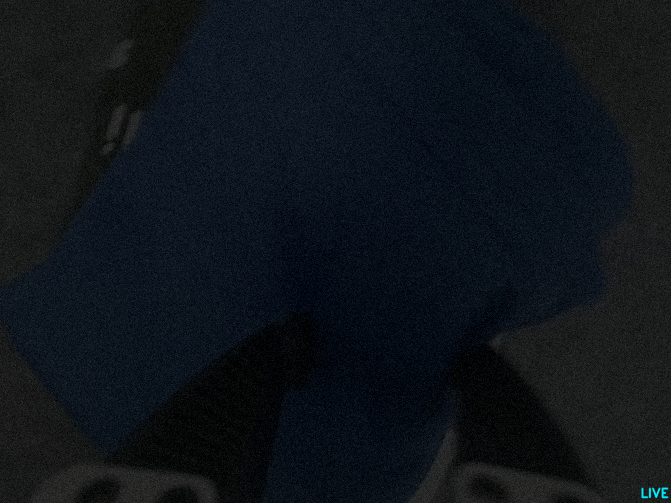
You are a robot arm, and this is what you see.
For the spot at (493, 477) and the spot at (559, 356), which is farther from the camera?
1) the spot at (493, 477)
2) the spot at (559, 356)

2

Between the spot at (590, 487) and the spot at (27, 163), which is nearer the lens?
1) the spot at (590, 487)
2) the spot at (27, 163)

1

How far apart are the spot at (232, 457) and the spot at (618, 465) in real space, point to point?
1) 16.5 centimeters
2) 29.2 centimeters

2

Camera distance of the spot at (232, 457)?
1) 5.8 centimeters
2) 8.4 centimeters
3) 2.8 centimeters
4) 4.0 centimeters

2

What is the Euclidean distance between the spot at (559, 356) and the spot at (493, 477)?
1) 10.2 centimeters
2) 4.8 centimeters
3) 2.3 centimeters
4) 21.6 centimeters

4

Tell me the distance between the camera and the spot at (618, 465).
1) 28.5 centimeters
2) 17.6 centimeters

1

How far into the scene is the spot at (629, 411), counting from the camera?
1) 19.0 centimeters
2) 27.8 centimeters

2

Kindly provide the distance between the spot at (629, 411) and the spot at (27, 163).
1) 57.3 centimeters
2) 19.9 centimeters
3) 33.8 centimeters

3

